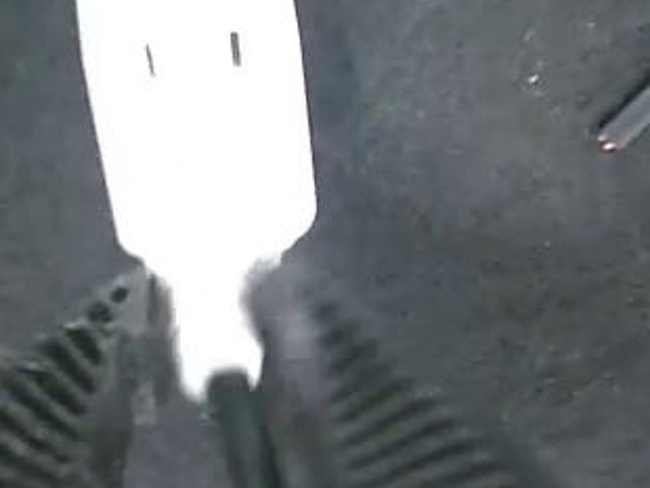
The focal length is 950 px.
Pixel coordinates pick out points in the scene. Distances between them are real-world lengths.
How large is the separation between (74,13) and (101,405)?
2.65 inches

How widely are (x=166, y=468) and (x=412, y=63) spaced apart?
0.310 feet

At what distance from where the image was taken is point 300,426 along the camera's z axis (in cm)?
10.2

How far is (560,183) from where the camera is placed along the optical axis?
0.162 meters

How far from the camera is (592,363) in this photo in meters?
0.182

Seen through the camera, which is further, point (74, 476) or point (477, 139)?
point (477, 139)

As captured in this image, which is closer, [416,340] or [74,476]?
[74,476]

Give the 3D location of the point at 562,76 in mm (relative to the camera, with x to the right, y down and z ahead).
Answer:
(38, -27, 153)

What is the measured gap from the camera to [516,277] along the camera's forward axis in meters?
0.172

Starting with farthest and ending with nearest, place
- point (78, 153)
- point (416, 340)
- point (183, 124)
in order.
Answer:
point (416, 340) > point (78, 153) > point (183, 124)

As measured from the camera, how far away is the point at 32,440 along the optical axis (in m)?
0.097

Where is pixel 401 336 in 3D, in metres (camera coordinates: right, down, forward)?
(0.014, 0.017, 0.177)

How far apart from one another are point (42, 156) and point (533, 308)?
0.090m

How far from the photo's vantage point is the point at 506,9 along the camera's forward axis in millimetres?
147

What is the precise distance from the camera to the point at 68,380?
0.352ft

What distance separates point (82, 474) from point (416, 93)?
0.277 feet

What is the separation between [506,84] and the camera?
0.153 metres
